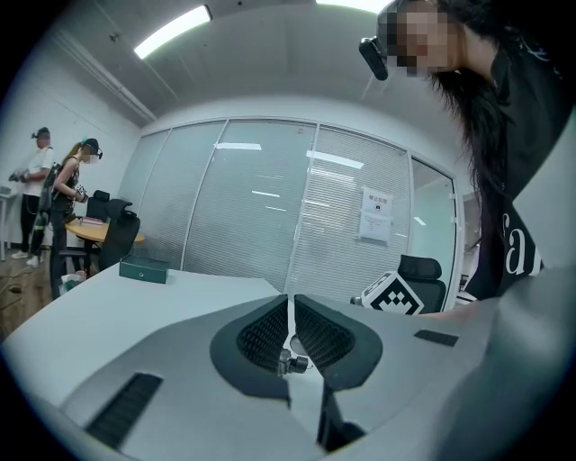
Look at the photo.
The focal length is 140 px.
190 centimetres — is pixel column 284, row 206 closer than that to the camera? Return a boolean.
true
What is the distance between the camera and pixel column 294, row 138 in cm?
I'd say 124 centimetres.
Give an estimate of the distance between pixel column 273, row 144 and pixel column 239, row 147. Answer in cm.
Close to 36 centimetres.
